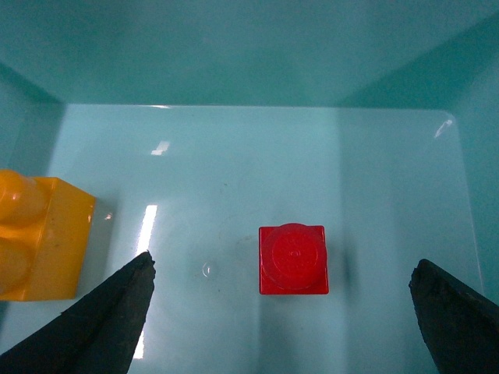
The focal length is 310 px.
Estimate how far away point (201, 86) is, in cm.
19.7
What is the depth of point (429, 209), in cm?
19.1
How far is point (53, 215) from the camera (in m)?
0.162
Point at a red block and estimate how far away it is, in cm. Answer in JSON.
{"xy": [293, 253], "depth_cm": 13.0}
